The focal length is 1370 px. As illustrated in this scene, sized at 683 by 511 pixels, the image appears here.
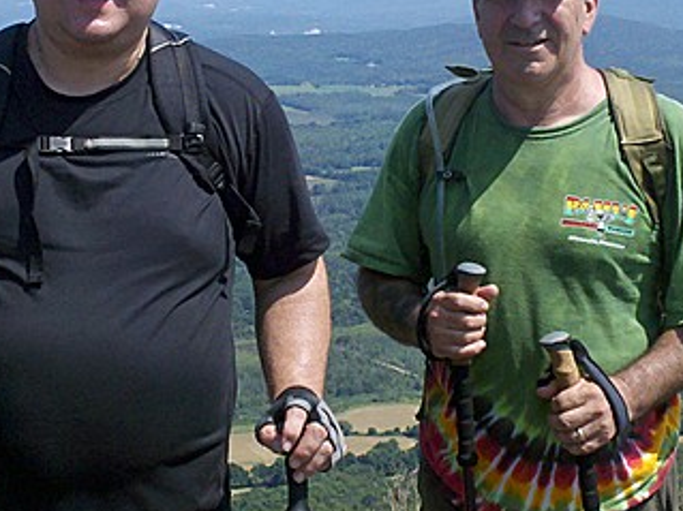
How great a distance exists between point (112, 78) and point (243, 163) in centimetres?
36

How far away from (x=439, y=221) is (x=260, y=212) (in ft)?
1.65

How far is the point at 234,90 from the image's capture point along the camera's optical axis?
3172 millimetres

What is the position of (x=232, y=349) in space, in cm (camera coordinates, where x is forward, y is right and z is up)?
(312, -25, -21)

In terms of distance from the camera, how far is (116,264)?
301 centimetres

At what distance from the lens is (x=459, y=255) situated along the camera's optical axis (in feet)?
11.3

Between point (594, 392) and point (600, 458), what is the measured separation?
0.89ft

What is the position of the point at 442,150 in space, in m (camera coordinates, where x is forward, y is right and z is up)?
(3.53, 0.26, 0.27)

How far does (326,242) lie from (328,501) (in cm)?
2438

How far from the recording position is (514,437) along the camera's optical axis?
11.4 ft

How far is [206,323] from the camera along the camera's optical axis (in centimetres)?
311

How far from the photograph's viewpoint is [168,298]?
3051 mm

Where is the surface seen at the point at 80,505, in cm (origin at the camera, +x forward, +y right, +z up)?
(300, -57, -55)

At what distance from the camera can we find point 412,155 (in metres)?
3.60

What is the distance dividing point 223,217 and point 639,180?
3.35 ft

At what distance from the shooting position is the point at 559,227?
11.0 feet

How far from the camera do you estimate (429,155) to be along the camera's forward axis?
3.58 meters

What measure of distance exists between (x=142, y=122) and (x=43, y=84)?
25 cm
